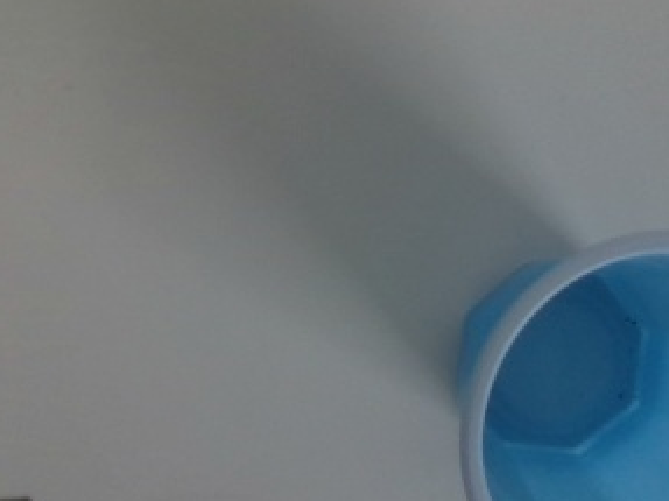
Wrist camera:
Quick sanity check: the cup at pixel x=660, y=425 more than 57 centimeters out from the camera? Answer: nope
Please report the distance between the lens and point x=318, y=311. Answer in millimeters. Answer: about 256 millimeters
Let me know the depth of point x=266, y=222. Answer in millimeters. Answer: about 255 millimeters
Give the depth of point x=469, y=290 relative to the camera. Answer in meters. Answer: about 0.258 meters
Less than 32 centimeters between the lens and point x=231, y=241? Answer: yep
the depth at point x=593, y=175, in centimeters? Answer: about 25.8 centimeters
